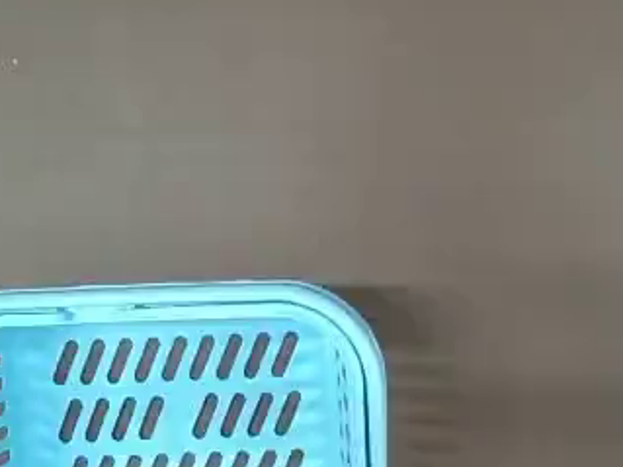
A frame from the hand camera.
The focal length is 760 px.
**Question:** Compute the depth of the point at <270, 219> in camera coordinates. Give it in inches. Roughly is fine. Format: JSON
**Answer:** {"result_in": 23}

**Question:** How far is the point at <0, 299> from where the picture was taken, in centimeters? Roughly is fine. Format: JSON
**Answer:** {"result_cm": 43}

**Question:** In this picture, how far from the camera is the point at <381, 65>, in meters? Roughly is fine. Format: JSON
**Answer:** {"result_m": 0.59}

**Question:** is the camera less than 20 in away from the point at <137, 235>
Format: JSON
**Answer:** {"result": false}

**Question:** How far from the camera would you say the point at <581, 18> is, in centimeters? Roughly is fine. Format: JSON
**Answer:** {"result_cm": 57}

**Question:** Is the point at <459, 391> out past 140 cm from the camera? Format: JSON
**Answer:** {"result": false}

